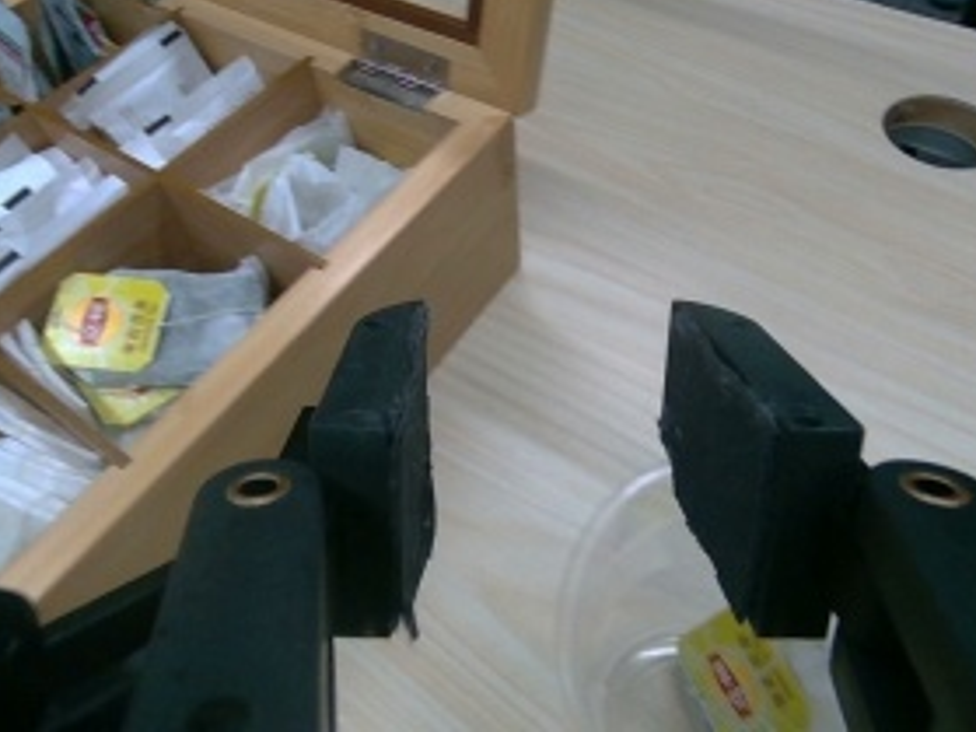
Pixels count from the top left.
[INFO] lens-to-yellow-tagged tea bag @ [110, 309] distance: 217 millimeters
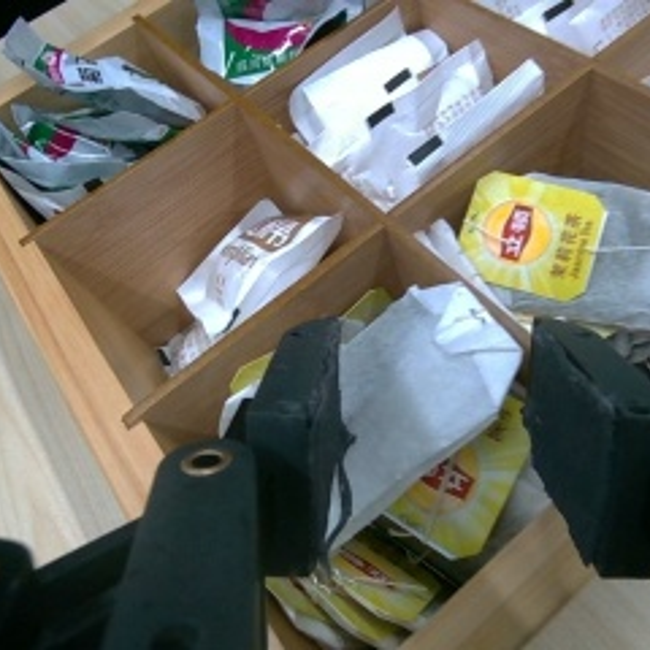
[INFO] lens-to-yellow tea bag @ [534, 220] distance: 141 millimeters
